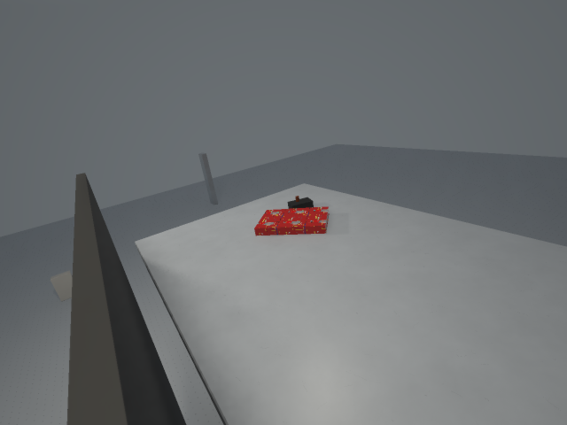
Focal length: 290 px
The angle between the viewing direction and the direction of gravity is 69 degrees.
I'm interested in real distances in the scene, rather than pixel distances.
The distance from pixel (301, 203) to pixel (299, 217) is 10.4 centimeters.
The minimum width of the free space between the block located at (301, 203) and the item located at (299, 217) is 1.7 centimeters.
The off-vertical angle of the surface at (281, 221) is 90 degrees.
